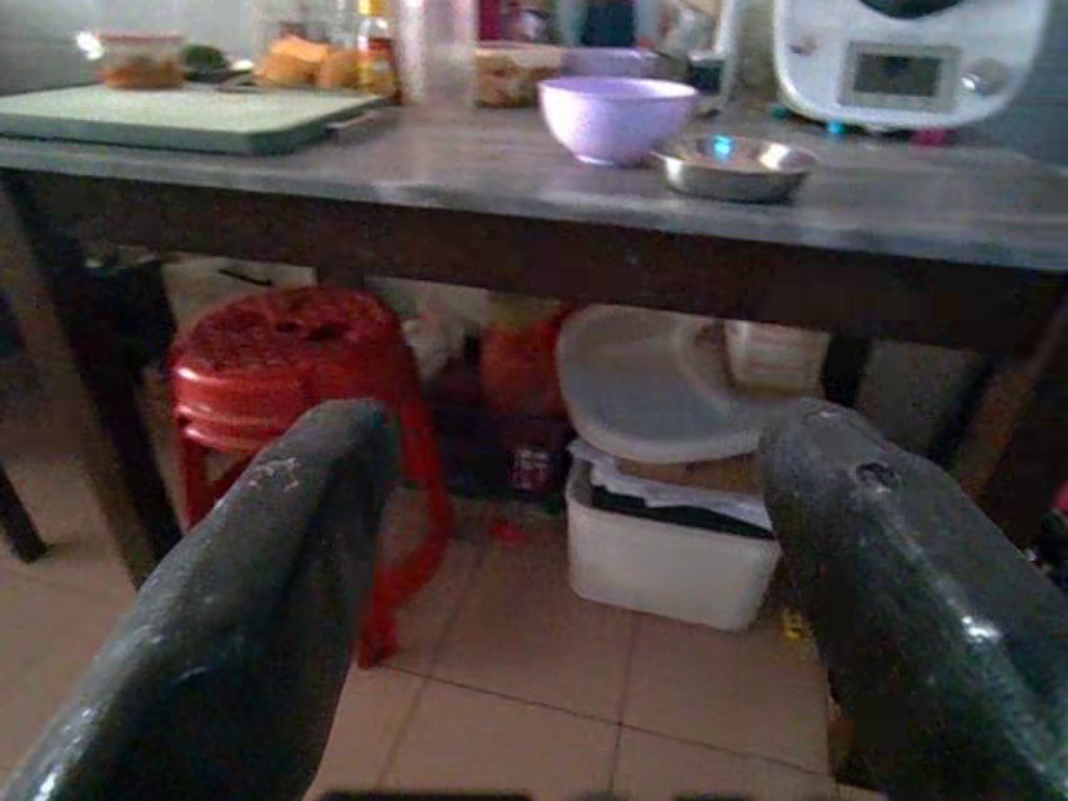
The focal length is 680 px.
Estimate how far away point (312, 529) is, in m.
0.068
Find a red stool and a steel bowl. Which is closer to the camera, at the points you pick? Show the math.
Red stool: at (276, 354), depth ≈ 76.5 cm
Steel bowl: at (698, 171), depth ≈ 48.6 cm
Compare the depths: 48.6 < 76.5
Closer to the camera: steel bowl
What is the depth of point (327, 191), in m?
0.517
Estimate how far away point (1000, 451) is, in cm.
52.4
